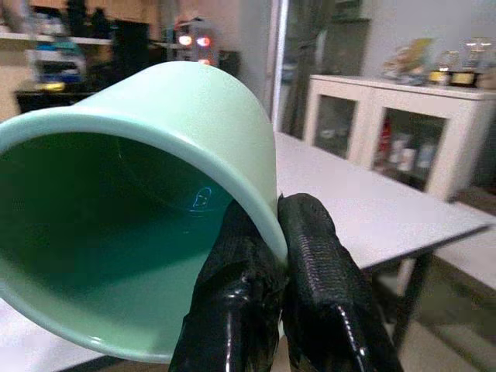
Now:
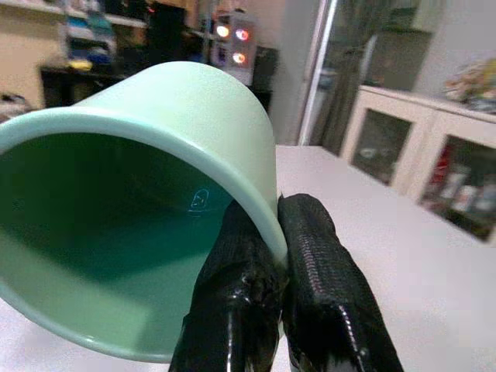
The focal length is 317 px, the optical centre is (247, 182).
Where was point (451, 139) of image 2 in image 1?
[389, 111]
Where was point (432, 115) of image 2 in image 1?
[374, 94]
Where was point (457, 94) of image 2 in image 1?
[395, 73]
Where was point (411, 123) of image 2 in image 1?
[358, 103]
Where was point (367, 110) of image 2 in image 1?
[320, 96]
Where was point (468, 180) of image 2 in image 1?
[407, 145]
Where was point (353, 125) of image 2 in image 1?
[311, 111]
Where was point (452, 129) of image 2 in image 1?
[388, 103]
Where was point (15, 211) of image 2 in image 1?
on the gripper
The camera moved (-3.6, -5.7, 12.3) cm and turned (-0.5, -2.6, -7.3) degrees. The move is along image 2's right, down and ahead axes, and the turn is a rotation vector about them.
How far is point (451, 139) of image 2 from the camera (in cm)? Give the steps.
Match in image 1: (389, 111)
Lens distortion: small
Without the rotation = (389, 111) rotated by (0.5, 2.6, 7.3) degrees = (415, 126)
Shift in x = 415 - 451 = -36 px
Pixels from centre = 415 - 247 = 168 px
Depth = (focal length * move right - pixels from centre * move ahead) / shift = (317 * (-3.6) - 168 * 12.3) / (-36) = (-1141.2 - 2066.4) / (-36) = -3207.6 / (-36) = 89.1 cm
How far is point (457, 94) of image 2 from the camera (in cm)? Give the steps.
Match in image 1: (395, 73)
Lens distortion: small
Without the rotation = (395, 73) rotated by (0.5, 2.6, 7.3) degrees = (427, 88)
Shift in x = 427 - 457 = -30 px
Pixels from centre = 427 - 247 = 180 px
Depth = (focal length * move right - pixels from centre * move ahead) / shift = (317 * (-3.6) - 180 * 12.3) / (-30) = (-1141.2 - 2214) / (-30) = -3355.2 / (-30) = 111.8 cm
